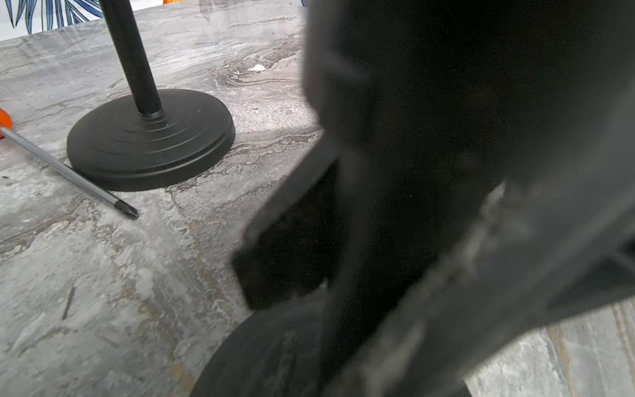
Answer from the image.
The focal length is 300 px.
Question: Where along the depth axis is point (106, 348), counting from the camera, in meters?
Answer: 0.138m.

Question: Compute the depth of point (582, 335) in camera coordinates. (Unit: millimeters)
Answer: 143mm.

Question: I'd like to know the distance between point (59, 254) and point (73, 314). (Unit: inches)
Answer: 1.6in.

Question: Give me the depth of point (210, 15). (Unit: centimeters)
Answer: 49.1cm.

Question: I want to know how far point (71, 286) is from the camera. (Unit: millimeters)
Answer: 157mm.

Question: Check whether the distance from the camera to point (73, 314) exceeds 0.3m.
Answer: No.

